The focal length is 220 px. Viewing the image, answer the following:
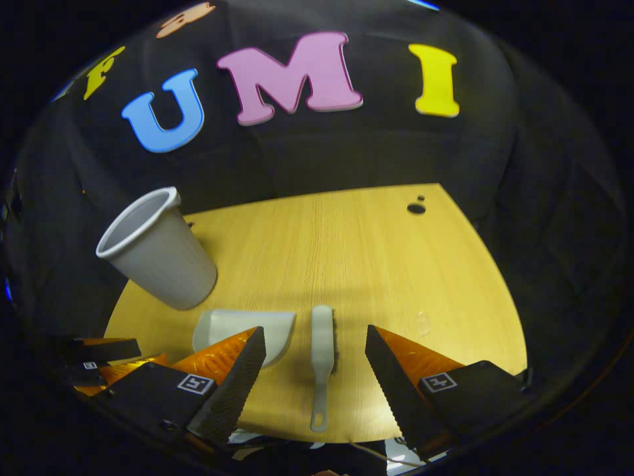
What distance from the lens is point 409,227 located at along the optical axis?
517 millimetres

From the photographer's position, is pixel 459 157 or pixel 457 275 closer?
pixel 457 275

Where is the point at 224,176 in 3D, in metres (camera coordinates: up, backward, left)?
(0.236, -0.637, 0.311)

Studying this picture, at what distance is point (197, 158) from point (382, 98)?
1.985ft

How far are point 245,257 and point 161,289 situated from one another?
236 millimetres

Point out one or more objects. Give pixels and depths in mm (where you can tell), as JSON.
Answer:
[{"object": "dustpan", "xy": [236, 323]}, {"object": "bin", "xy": [158, 254], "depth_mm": 279}, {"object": "broom", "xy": [321, 351]}]

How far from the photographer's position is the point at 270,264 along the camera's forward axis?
485 mm

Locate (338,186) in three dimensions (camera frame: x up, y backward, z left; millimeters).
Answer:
(200, -706, -74)

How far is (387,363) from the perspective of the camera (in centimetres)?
9.3

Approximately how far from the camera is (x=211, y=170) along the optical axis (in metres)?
0.610

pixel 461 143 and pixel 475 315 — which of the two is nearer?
pixel 475 315

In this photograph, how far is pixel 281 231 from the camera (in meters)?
0.574

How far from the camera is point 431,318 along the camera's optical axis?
0.320 m

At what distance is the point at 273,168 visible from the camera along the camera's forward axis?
632mm

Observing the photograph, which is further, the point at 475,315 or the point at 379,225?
the point at 379,225

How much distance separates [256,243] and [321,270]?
20.7 cm

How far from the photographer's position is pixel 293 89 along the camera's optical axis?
428 millimetres

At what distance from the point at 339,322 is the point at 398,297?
0.413 feet
